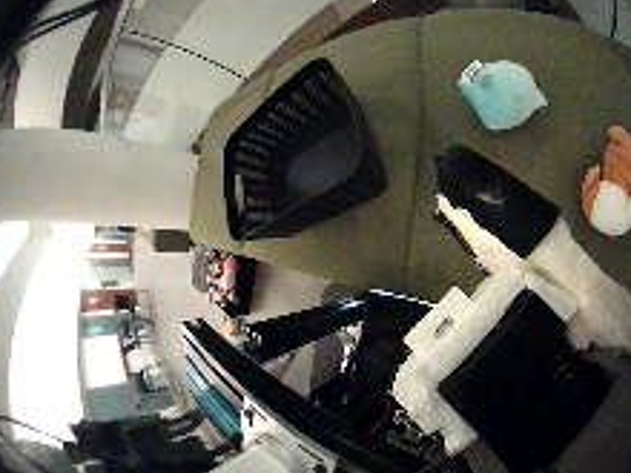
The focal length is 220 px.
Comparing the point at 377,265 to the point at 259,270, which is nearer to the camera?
the point at 377,265

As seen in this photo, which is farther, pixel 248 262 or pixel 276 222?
pixel 248 262

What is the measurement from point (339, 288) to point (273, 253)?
216 millimetres

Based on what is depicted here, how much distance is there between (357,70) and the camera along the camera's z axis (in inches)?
19.41

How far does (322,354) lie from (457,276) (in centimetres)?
48.0

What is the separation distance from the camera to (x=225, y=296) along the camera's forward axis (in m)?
1.50

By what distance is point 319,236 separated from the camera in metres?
0.52

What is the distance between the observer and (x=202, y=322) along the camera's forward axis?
384 millimetres

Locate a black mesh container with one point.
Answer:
(299, 147)

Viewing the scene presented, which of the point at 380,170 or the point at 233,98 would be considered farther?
the point at 233,98

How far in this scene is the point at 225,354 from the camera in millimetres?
293

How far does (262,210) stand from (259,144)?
7.63 inches

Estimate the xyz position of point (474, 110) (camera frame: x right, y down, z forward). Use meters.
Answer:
(0.289, -0.251, 0.309)

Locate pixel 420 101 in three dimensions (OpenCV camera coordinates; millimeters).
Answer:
(209, -291, 382)

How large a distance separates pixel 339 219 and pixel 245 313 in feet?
4.18

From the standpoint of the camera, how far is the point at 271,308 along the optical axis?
1362mm

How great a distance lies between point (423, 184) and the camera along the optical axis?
1.219ft

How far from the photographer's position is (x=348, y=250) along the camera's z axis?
46.8 cm

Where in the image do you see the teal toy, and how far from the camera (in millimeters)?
[497,96], 209 millimeters
